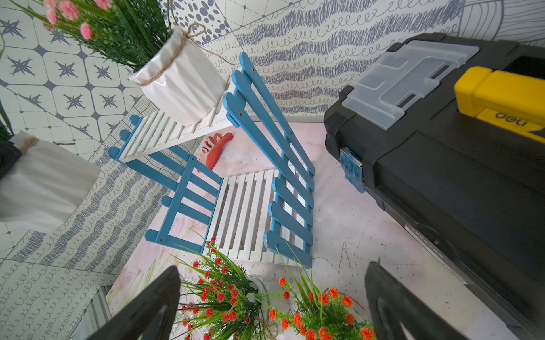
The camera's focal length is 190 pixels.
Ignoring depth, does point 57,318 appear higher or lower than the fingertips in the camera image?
Lower.
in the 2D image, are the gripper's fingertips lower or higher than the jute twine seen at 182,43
Lower.
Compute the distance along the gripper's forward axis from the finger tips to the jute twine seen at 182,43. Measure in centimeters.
~18.9 cm.
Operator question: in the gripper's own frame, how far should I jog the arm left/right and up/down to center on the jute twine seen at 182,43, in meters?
Left 0.102 m, up 0.108 m.
